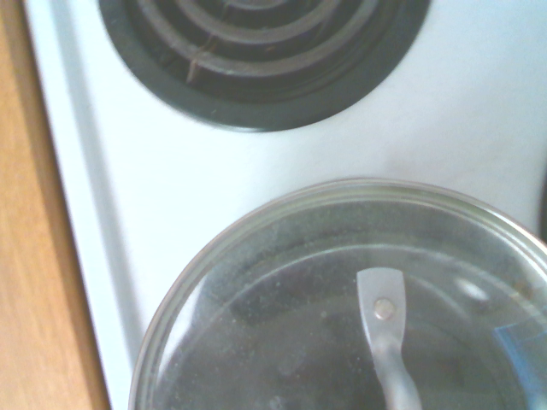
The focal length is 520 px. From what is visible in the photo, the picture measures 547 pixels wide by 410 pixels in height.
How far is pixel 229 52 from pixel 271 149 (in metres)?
0.06

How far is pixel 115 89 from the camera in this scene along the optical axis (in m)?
0.28

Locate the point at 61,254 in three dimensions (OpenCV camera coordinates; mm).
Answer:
(-113, 29, 276)

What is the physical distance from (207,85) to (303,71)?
52 millimetres

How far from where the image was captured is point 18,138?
0.911 feet

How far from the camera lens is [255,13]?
0.28 m

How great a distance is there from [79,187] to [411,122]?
0.18m

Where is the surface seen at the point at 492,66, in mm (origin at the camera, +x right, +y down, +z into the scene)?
(115, -71, 275)

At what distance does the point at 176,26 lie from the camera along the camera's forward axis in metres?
0.28

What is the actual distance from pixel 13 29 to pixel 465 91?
9.66 inches

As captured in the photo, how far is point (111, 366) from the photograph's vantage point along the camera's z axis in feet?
0.91

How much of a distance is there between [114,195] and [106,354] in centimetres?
8.5

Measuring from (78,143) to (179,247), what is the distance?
7.8 cm

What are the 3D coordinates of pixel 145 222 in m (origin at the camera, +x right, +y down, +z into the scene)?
(-0.069, 0.012, 0.279)

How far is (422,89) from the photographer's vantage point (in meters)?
0.28

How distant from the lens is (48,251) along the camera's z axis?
275 millimetres

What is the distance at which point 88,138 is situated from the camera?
11.04 inches

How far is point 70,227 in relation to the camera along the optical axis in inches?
11.10
